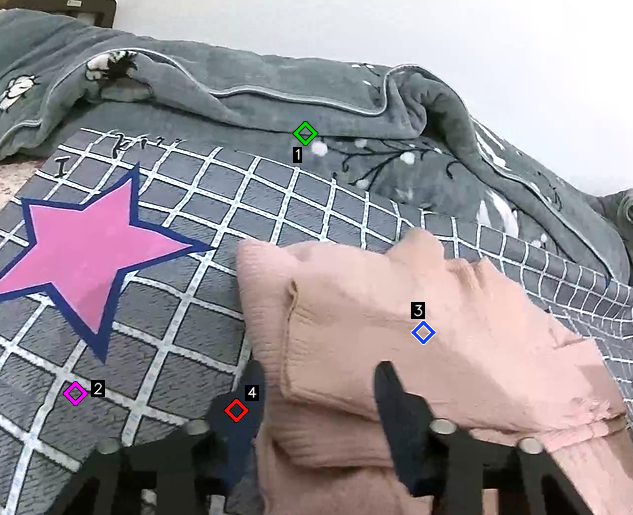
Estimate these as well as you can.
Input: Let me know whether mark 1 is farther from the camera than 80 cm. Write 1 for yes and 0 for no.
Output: 0
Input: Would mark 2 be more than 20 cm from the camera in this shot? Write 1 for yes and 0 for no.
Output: 0
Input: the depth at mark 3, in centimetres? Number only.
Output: 16.6
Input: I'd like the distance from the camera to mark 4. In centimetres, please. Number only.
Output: 7.9
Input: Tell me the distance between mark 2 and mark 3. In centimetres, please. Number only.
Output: 18.5
